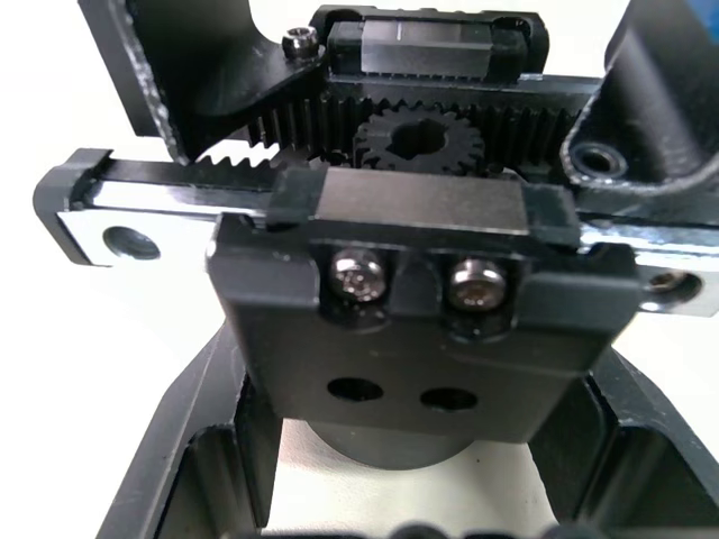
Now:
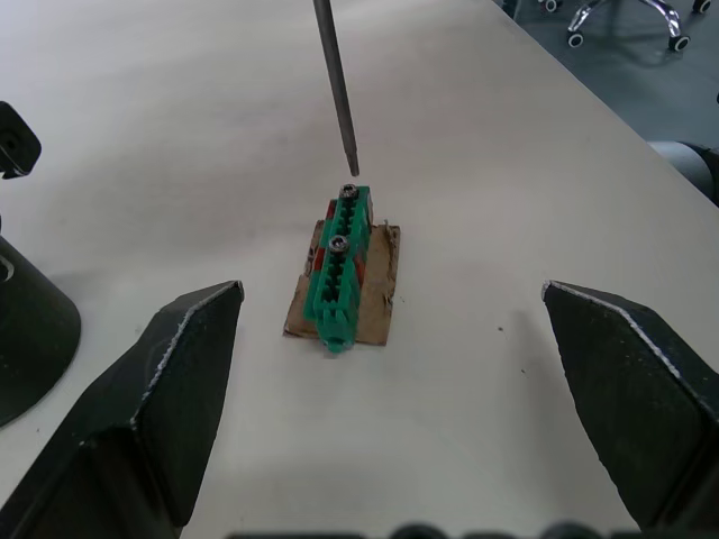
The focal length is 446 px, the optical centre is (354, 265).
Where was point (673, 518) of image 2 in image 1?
on the gripper
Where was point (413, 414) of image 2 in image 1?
out of view
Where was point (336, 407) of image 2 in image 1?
out of view
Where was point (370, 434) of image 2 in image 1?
out of view
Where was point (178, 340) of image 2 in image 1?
on the gripper
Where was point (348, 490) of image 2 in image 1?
out of view
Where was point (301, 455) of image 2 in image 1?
out of view
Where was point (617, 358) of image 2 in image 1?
on the gripper
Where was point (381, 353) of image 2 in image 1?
out of view
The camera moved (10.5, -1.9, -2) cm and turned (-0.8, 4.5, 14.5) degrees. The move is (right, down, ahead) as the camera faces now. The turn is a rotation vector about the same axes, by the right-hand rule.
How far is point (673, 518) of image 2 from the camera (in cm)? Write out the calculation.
Same point in image 1: it moves with the camera, so can't triangulate
Depth by eye ≈ 6.3 cm
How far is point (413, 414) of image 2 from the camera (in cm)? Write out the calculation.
Same point in image 1: out of view, so can't triangulate
Depth by eye ≈ 10.5 cm
